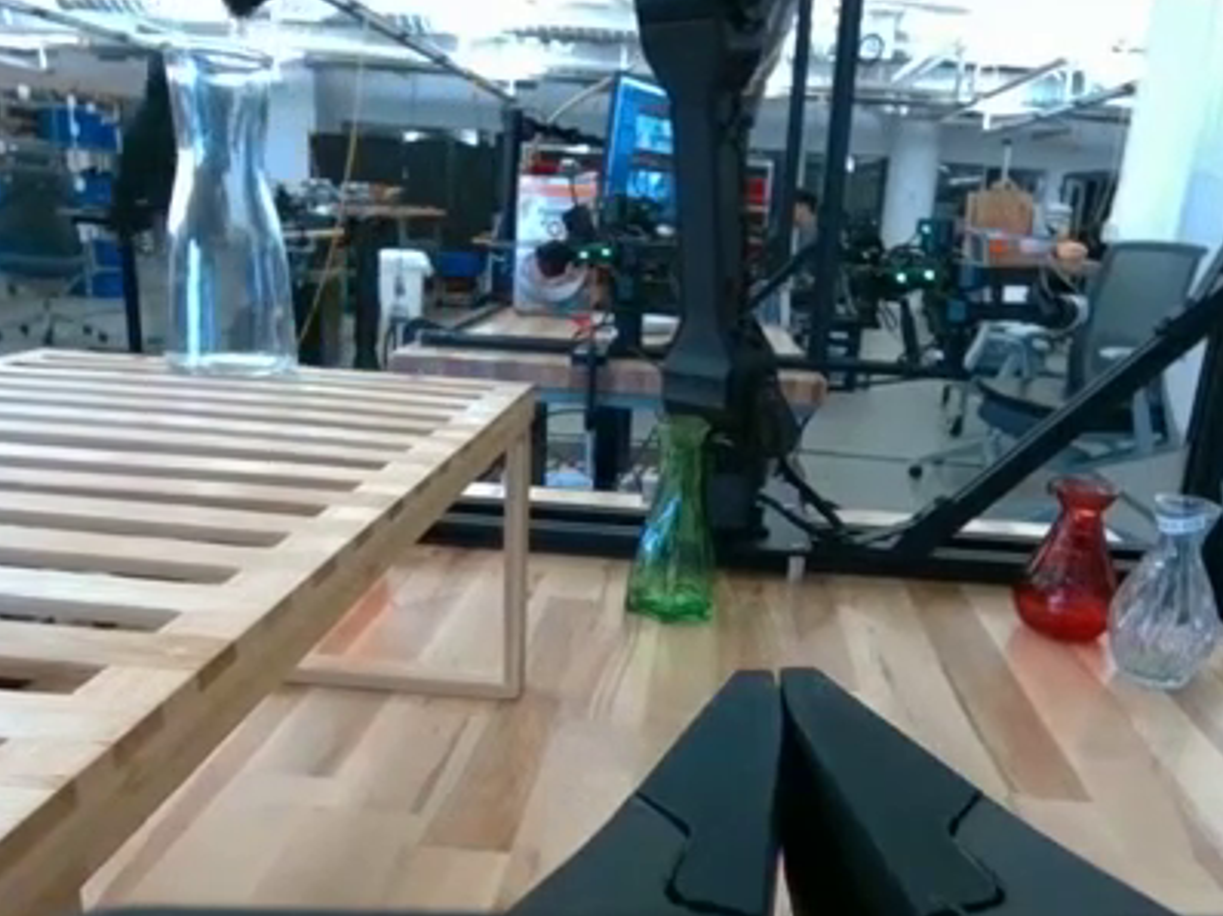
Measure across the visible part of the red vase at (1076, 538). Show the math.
Real span ≈ 11.4 cm
Edges: (1053, 634), (1093, 473)
Span in the image = √((1093 - 1053)² + (634 - 473)²) = 166 px
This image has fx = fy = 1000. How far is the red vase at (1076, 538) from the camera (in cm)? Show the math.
Depth = focal length · real span / span in the image = 1000 · 11.4 / 166 = 68.7 cm
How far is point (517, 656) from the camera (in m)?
0.53
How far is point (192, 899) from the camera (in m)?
0.37
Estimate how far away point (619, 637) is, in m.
0.62
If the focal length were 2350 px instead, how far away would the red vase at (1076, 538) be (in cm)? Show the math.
Depth = focal length · real span / span in the image = 2350 · 11.4 / 166 = 161.4 cm
